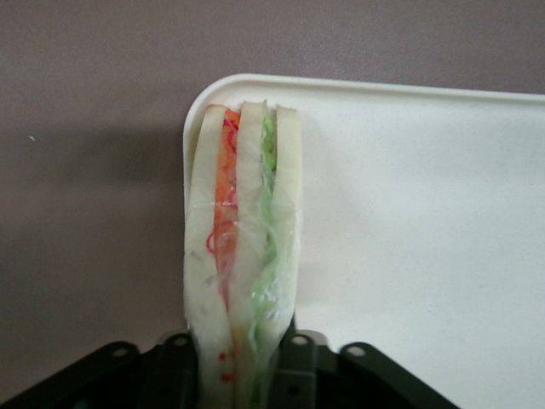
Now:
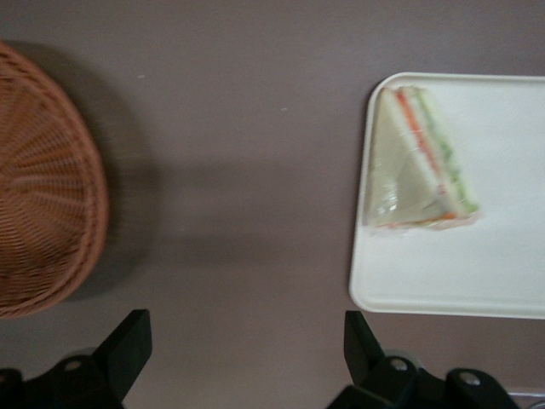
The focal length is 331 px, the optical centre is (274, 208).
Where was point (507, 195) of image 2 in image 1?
[437, 284]
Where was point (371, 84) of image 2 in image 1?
[189, 96]
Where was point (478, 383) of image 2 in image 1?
on the gripper
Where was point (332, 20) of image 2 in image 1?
out of view
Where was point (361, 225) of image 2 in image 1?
hidden
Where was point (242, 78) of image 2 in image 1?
out of view
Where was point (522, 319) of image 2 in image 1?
out of view
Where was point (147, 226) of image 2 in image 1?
out of view
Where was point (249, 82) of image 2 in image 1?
out of view
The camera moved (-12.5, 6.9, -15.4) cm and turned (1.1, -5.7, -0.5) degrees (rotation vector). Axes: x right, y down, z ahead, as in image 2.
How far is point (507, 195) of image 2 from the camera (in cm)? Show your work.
Match in image 1: (437, 284)
Lens distortion: small
Corrected for the turn = (437, 284) rotated by (-1.1, 5.7, 0.5) degrees = (480, 297)
Shift in y = 297 − 195 = 102 px
Pixels from centre = 297 − 208 = 89 px
Depth = (focal length × move down − pixels from centre × move ahead) ÷ shift = (331 × 6.9 − 89 × (-15.4)) ÷ 102 = (2283.9 − (-1370.6)) ÷ 102 = 3654.5 ÷ 102 = 35.8 cm
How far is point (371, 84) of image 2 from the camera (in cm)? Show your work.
Match in image 1: (189, 96)
Lens distortion: small
Corrected for the turn = (189, 96) rotated by (-1.1, 5.7, 0.5) degrees = (225, 105)
Shift in x = 225 − 371 = -146 px
Pixels from centre = 225 − 274 = -49 px
Depth = (focal length × move right − pixels from centre × move ahead) ÷ shift = (331 × (-12.5) − (-49) × (-15.4)) ÷ (-146) = (-4137.5 − 754.6) ÷ (-146) = -4892.1 ÷ (-146) = 33.5 cm
